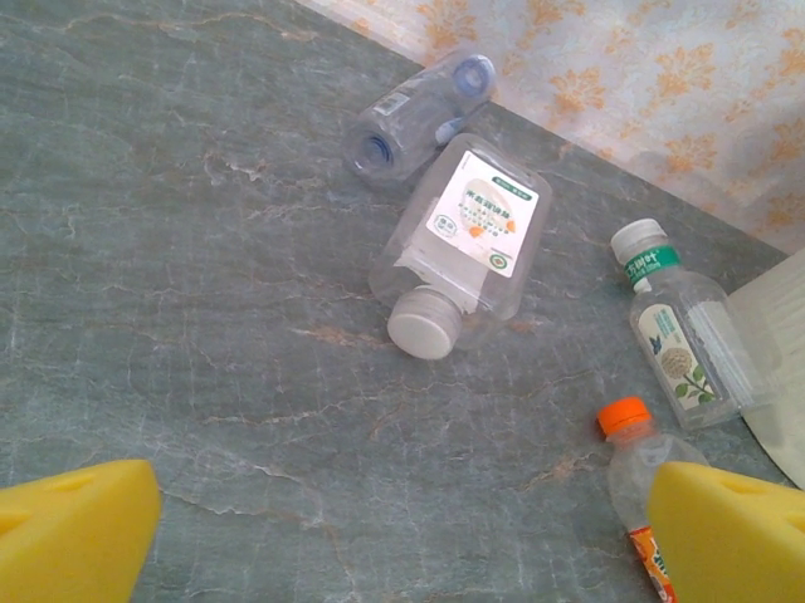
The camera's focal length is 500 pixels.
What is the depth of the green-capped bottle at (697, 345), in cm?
36.9
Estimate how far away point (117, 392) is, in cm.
23.3
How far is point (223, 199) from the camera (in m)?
0.308
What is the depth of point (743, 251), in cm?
52.9
